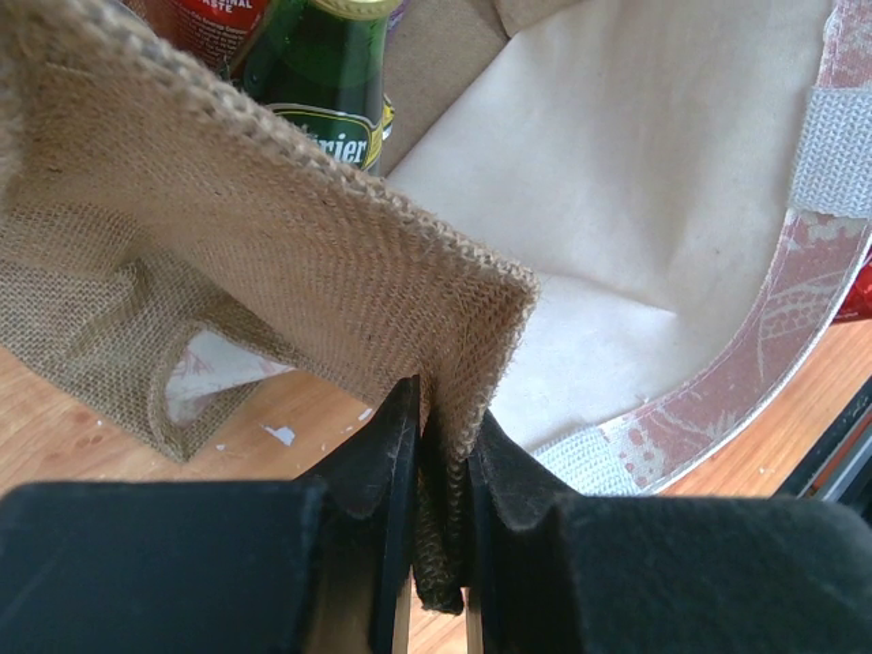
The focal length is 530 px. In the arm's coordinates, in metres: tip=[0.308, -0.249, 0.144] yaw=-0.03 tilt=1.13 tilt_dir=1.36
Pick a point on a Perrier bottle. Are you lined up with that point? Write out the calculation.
Perrier bottle: pixel (316, 53)
Going straight down, the gripper lands at: (353, 420)
Offset right in the image ≈ -0.044 m
Offset up in the image ≈ 0.084 m
Image right, in the arm's axes = (cos(yaw), sin(yaw)) = (cos(-0.03), sin(-0.03)) = (1.000, -0.030)
Image up, in the arm's axes = (-sin(yaw), cos(yaw)) = (0.030, 1.000)
Move = offset right * image right + offset up * image up = -0.044 * (1.000, -0.030) + 0.084 * (0.030, 1.000) = (-0.041, 0.085) m
Target = tip + move = (0.308, -0.249) + (-0.041, 0.085) = (0.267, -0.164) m
Distance to move = sqrt((-0.041)^2 + 0.085^2) = 0.094 m
Lined up (within 0.02 m)? 0.094 >= 0.02, so no
